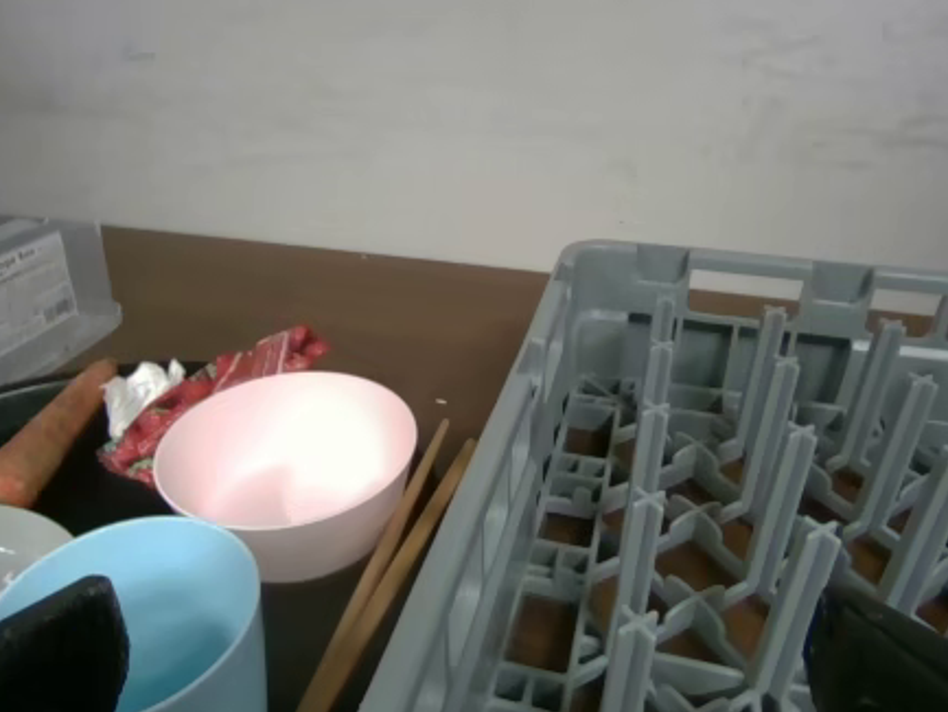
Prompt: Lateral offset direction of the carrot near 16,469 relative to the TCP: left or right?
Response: Left.

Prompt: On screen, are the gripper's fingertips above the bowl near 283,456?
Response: No.

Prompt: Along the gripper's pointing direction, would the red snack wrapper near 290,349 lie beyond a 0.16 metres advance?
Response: yes

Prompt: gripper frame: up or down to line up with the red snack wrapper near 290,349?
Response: The gripper should go down.

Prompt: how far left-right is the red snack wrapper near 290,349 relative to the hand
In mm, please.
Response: That's 101 millimetres left.

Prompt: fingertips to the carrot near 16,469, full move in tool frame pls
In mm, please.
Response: In the end effector's own frame, reaching the carrot near 16,469 takes a move of 219 millimetres left, 125 millimetres down and 221 millimetres forward.

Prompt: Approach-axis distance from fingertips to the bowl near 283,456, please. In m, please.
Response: The bowl near 283,456: 0.253 metres.

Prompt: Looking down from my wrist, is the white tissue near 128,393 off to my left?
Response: yes

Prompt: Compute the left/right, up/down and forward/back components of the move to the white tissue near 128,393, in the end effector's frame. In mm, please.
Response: The gripper should go 195 millimetres left, 121 millimetres down and 296 millimetres forward.

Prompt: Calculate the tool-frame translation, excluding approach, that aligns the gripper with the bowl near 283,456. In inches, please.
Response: To line the gripper up with the bowl near 283,456 in its own frame, it should move 3.7 inches left and 5.4 inches down.

